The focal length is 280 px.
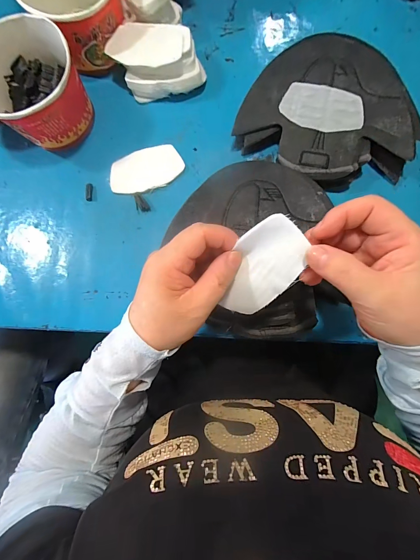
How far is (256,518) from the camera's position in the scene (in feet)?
0.519

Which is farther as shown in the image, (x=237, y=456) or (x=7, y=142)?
(x=7, y=142)

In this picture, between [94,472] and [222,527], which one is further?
[94,472]

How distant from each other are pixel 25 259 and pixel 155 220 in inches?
6.73

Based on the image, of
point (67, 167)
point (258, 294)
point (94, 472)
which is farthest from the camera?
point (67, 167)

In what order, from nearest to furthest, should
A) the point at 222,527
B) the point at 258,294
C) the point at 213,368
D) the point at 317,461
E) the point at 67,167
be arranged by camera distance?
the point at 222,527, the point at 317,461, the point at 258,294, the point at 67,167, the point at 213,368

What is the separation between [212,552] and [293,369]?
28.3 centimetres

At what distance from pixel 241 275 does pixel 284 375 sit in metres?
0.234

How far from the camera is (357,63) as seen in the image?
33.9cm

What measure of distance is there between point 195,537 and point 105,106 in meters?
0.466

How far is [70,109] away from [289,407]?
0.394 m

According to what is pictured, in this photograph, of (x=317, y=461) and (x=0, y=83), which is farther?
(x=0, y=83)

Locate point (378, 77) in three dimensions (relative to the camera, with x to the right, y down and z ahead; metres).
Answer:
(0.201, -0.242, 0.331)

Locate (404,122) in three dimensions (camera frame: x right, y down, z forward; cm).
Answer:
(22.3, -17.9, 31.6)

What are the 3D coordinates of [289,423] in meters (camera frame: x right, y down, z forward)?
(0.059, 0.106, 0.204)

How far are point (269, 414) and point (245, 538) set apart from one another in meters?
0.077

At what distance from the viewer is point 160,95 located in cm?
36.7

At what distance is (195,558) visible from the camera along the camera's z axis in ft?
0.478

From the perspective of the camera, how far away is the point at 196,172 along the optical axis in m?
0.363

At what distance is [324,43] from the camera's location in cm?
34.3

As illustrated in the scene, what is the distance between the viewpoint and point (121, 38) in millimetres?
351

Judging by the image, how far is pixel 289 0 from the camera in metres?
0.395

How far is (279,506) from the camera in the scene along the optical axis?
16.1 cm
